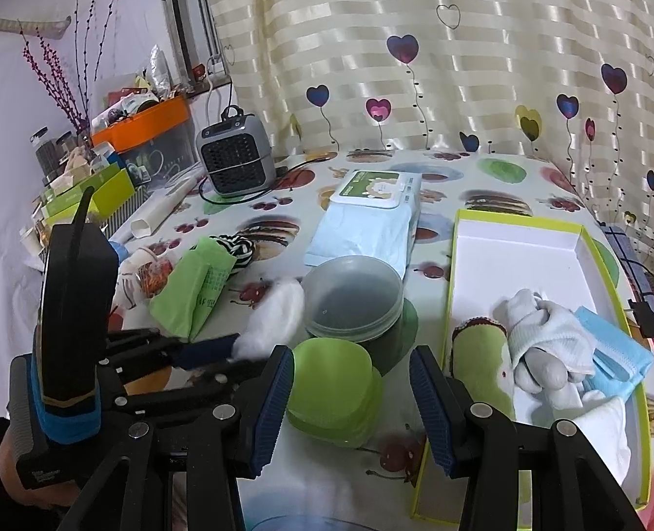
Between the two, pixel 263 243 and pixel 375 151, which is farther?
pixel 375 151

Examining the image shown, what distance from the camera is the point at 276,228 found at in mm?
387

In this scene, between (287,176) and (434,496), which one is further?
(287,176)

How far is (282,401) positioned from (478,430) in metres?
0.064

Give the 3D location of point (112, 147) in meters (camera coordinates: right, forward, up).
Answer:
(-0.574, 0.602, 0.317)

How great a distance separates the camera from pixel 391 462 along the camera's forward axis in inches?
6.03

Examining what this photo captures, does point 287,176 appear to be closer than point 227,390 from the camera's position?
No

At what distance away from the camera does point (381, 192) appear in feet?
0.895

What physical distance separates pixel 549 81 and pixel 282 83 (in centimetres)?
54.0

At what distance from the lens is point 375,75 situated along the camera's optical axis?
0.506 m

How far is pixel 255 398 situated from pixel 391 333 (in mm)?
117

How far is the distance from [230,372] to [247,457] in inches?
4.40

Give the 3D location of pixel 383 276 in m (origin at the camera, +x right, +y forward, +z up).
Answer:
(0.037, 0.196, -0.008)

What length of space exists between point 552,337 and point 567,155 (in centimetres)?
51.6

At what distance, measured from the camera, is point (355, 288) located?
0.198m

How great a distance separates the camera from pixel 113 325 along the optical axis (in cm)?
30.1

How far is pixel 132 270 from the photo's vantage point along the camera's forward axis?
1.014ft

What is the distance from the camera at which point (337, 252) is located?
26.2 centimetres

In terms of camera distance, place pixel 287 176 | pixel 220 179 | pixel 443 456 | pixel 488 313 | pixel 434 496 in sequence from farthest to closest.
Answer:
pixel 287 176 → pixel 220 179 → pixel 488 313 → pixel 434 496 → pixel 443 456

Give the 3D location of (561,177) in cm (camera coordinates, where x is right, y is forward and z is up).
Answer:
(40.4, 38.8, 16.1)

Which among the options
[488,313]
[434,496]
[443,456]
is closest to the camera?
[443,456]

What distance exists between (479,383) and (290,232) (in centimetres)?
29.1

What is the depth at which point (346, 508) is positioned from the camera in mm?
135
